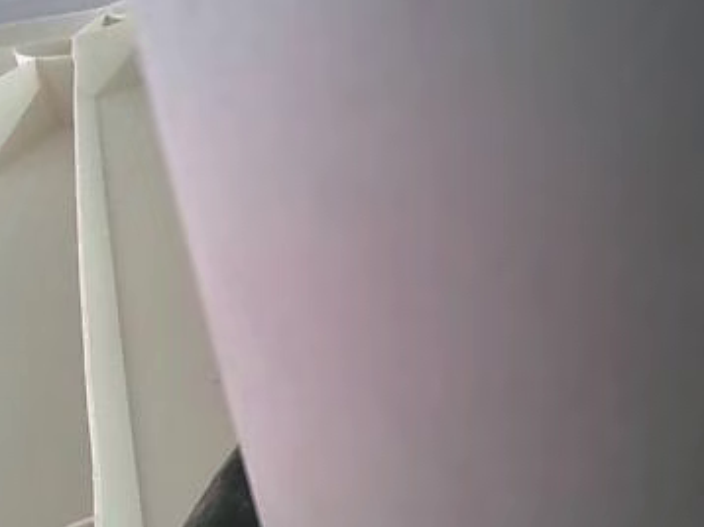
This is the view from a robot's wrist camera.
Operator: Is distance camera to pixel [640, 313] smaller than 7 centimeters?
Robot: yes
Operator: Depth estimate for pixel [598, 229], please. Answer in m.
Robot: 0.045 meters
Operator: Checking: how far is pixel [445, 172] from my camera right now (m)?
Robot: 0.047 meters
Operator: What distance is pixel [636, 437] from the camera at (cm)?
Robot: 4.9 centimeters
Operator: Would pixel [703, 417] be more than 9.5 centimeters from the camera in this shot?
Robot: no
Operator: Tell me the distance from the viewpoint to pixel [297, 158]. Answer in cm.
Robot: 5.1 centimeters
